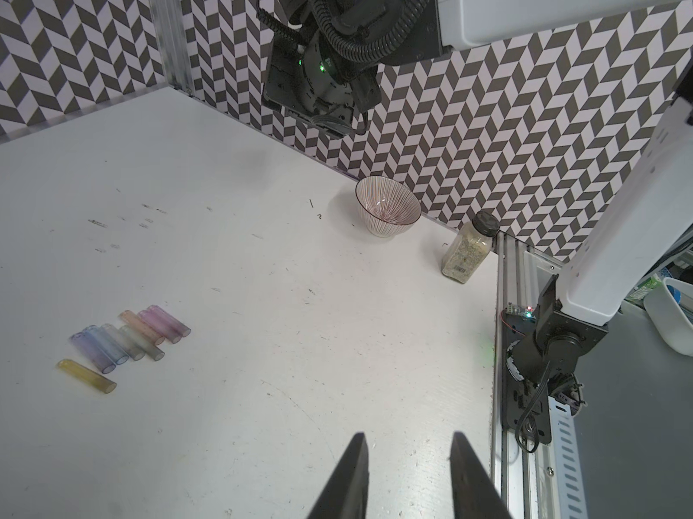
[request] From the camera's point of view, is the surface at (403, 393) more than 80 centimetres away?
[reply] no
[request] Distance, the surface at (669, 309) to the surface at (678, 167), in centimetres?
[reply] Looks like 54.2 centimetres.
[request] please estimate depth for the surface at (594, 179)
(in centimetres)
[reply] Roughly 48.6 centimetres from the viewpoint.
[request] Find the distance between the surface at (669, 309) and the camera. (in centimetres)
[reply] About 47.0 centimetres.
